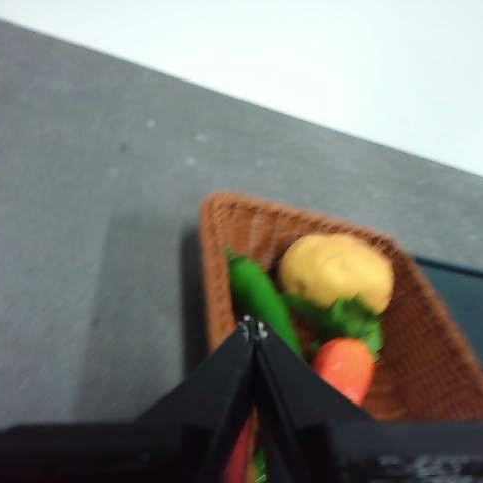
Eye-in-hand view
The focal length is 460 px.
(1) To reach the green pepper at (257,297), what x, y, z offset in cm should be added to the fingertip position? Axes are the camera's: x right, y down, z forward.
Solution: (0.2, 1.2, 18.7)
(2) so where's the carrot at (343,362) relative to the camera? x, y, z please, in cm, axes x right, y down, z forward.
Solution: (5.7, 7.6, 28.9)
